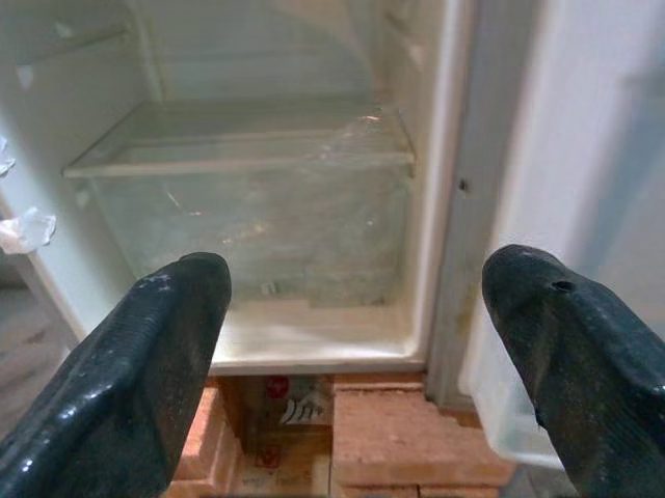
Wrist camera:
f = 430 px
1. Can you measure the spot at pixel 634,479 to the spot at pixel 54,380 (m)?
Roughly 0.083 metres in a straight line.
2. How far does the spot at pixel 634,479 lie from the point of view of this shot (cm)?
I'd say 6.0 centimetres.
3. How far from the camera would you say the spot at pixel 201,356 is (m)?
The depth is 0.083 metres.
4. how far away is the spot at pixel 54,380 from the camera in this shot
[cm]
The spot at pixel 54,380 sits about 5.8 centimetres away.
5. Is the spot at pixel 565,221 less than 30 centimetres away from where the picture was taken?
yes
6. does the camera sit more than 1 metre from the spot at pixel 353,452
no
